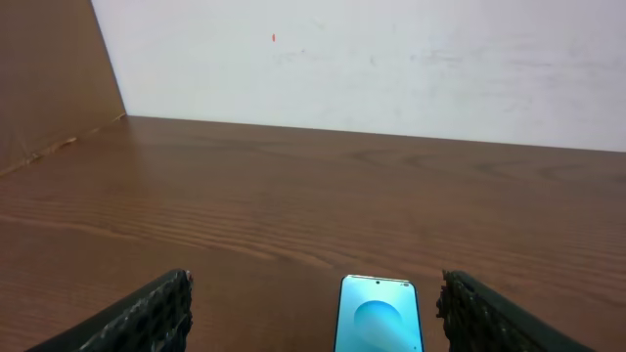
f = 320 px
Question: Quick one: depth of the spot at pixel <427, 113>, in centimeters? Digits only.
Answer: 57.9

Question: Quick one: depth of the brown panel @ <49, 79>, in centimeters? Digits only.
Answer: 52.7

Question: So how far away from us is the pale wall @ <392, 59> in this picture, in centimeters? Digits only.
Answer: 54.3

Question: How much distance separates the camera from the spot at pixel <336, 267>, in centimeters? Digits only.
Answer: 32.4

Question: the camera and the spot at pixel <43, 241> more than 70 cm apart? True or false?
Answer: false

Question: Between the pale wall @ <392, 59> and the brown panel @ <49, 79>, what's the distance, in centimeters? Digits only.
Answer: 58.0

